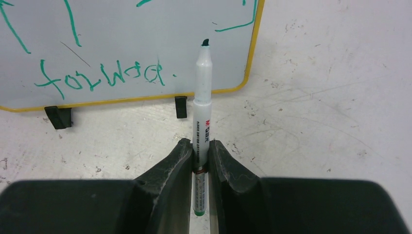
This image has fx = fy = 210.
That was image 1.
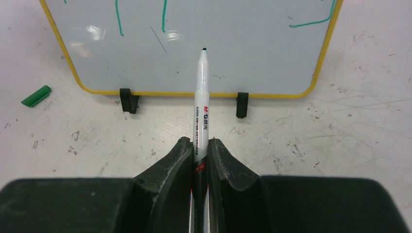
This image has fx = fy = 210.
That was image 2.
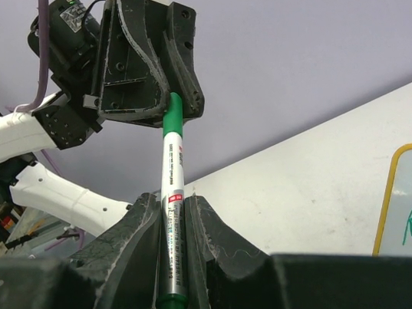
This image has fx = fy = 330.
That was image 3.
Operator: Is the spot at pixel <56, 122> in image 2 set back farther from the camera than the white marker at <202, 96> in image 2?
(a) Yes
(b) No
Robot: a
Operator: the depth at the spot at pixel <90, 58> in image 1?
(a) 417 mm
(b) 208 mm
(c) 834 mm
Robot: b
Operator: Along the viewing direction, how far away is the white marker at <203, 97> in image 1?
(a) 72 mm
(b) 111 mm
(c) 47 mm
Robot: b
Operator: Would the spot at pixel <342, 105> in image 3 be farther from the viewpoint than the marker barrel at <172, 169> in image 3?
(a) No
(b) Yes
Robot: b
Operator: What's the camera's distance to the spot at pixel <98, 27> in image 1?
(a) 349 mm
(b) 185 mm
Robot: b
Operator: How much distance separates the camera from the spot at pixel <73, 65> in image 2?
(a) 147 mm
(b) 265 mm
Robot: b
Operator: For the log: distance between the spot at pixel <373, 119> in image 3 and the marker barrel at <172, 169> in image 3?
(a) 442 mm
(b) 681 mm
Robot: b
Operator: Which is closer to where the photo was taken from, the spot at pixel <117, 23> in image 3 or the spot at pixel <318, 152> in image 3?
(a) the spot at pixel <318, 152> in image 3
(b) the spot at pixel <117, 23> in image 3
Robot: b
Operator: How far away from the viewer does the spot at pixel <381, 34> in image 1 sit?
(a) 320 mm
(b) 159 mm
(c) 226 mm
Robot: a
